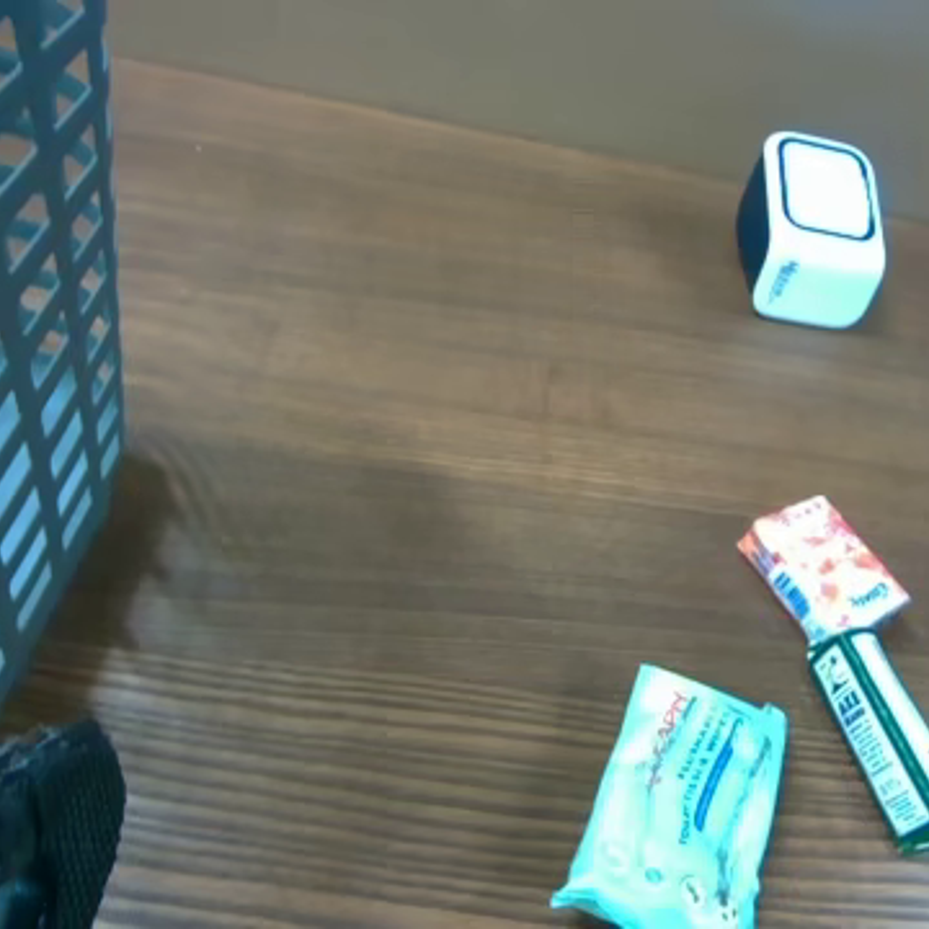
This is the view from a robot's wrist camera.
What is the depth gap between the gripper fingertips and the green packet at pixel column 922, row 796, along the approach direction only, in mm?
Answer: 187 mm
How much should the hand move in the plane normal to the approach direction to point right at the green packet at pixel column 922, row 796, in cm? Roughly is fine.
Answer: 16 cm right, 21 cm down
